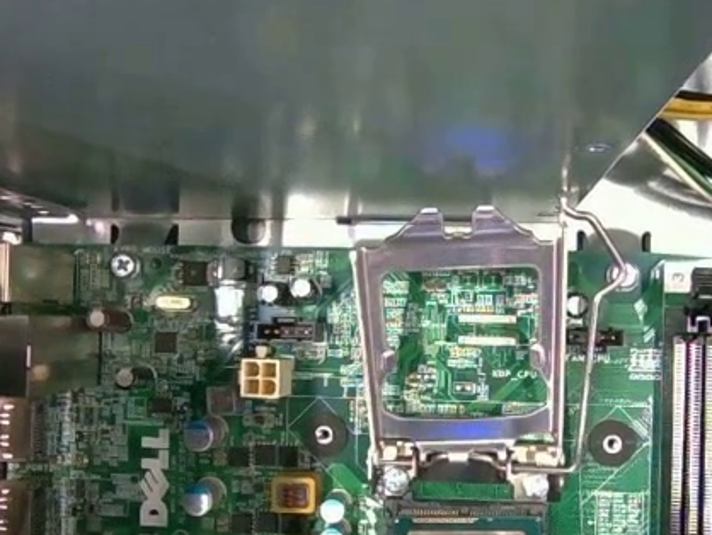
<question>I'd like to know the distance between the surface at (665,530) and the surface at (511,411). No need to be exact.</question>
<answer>The Euclidean distance from the surface at (665,530) to the surface at (511,411) measures 49 millimeters.</answer>
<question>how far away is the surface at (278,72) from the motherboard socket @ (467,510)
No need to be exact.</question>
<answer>distance from the motherboard socket @ (467,510) to the surface at (278,72) is roughly 123 millimeters</answer>
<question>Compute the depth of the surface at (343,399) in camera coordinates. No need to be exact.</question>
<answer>Relative to the camera, the surface at (343,399) sits at a depth of 178 millimeters.</answer>
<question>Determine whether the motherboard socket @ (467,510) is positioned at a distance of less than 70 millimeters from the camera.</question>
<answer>No.</answer>
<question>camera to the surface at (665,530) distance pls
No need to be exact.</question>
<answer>Measured from the camera, the surface at (665,530) is 160 millimeters away.</answer>
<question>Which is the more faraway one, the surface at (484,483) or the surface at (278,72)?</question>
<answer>Comparing the surface at (484,483) with the surface at (278,72), the object at greater depth is the surface at (484,483).</answer>
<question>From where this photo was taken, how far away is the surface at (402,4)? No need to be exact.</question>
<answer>The range from the camera to the surface at (402,4) is 65 millimeters.</answer>
